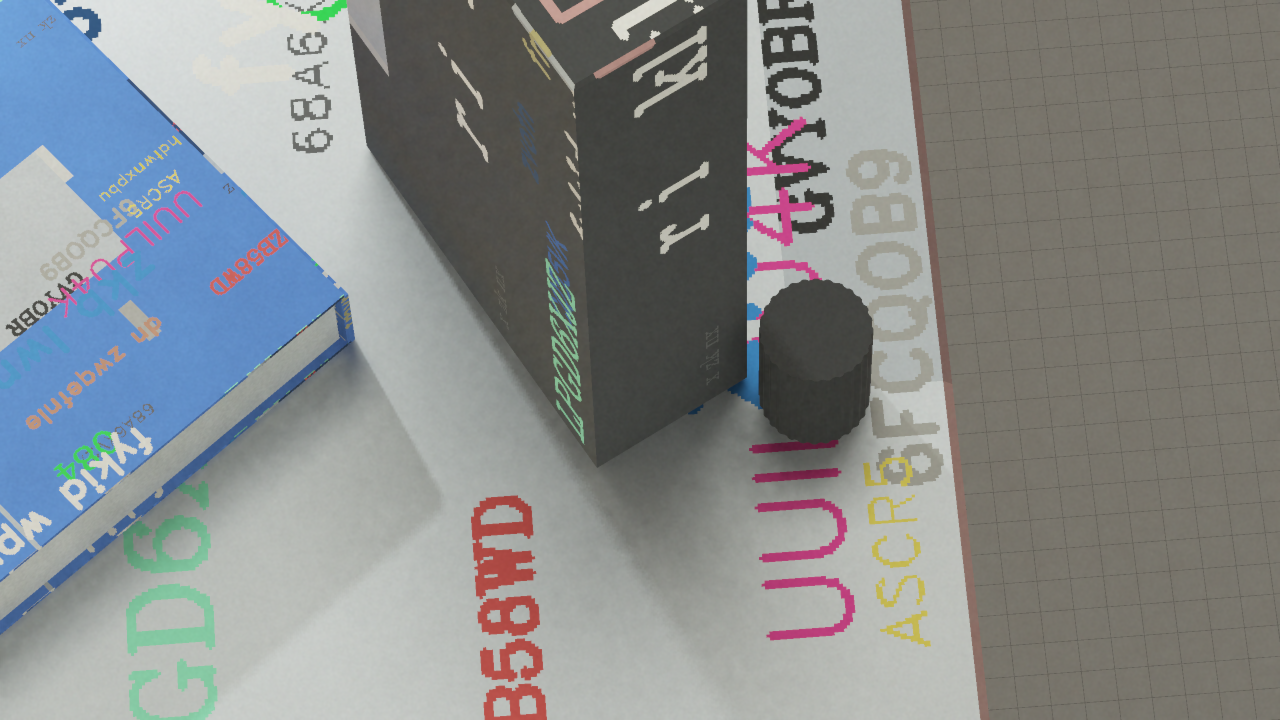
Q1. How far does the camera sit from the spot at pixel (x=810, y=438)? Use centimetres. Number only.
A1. 108.2

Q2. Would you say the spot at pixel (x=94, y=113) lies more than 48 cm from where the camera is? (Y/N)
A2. Y

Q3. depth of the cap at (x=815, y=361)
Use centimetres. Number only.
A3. 105.8

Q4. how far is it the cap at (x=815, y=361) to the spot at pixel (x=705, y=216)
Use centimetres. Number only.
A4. 5.9

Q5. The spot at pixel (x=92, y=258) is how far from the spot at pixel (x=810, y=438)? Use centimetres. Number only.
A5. 15.1

